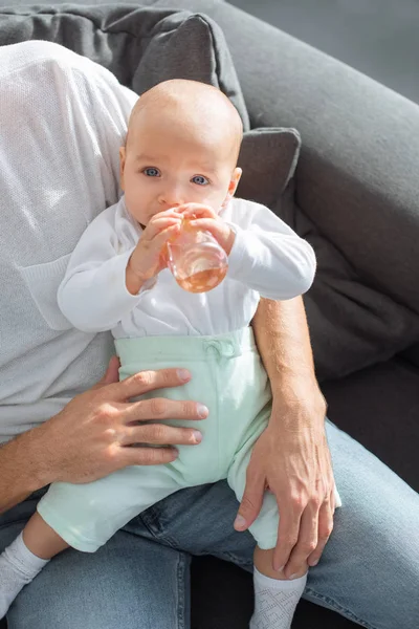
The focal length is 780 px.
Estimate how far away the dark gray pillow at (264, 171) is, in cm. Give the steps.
Edges: (269, 127), (269, 207)
Physical size ≈ 15.0 cm
Size in pixels = 207 - 127 = 80 px
Distance = focal length × physical size / size in pixels = 780 × 15.0 / 80 = 146.2 cm
